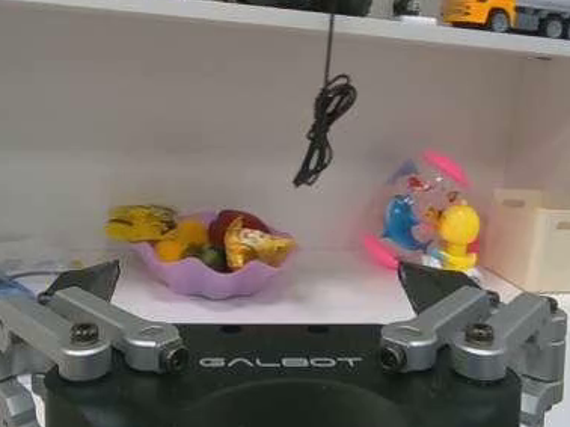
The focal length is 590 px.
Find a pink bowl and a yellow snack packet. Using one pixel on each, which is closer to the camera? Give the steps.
Pink bowl: at (210, 270), depth: about 66.1 cm
Yellow snack packet: at (140, 221), depth: about 74.9 cm
Comparison: 66.1 < 74.9
Answer: pink bowl
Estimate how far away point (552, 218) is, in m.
0.796
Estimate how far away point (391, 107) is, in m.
0.920
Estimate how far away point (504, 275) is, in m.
0.858
